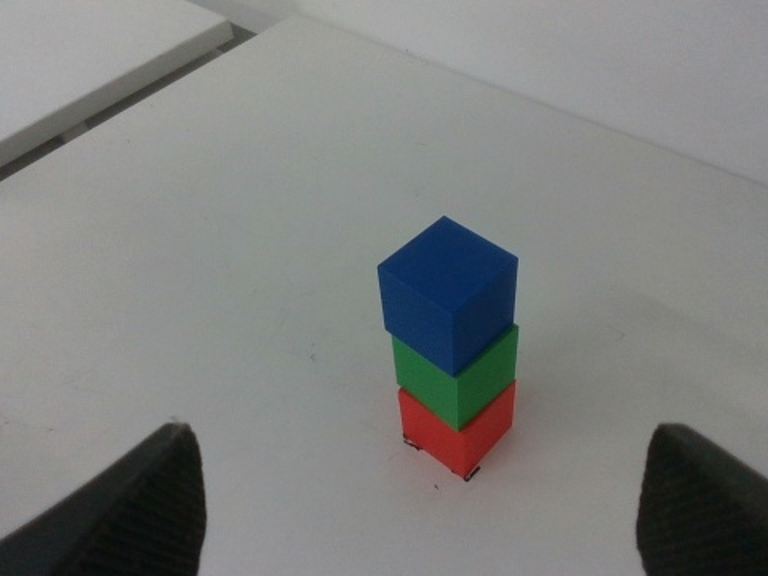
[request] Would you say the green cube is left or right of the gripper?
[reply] Right, that's it.
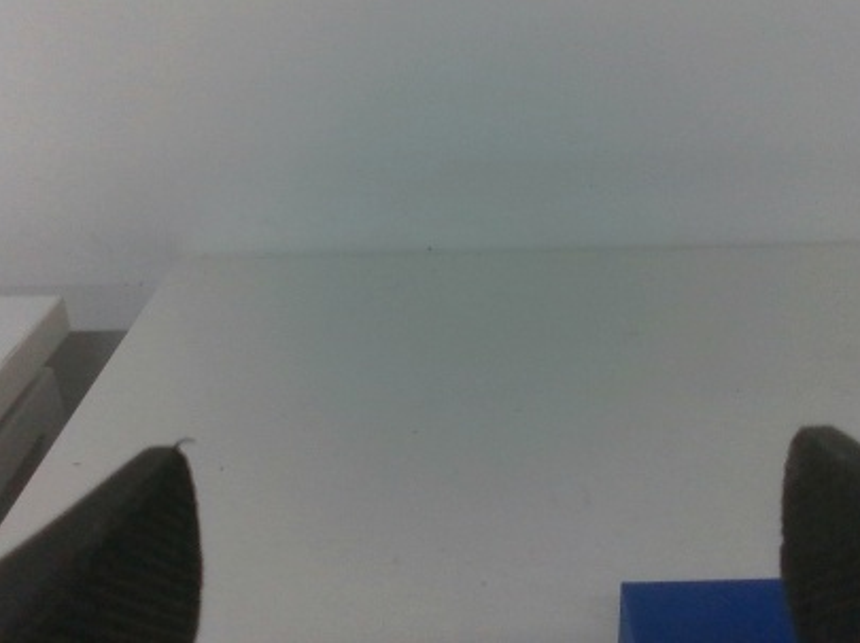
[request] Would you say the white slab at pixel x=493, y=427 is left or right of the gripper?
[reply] Right, that's it.
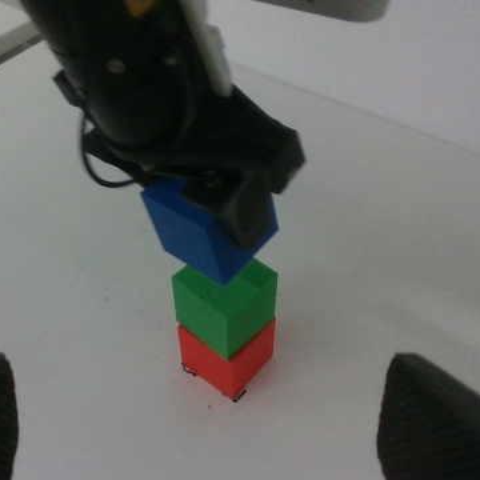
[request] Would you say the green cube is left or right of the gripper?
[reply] Right, that's it.
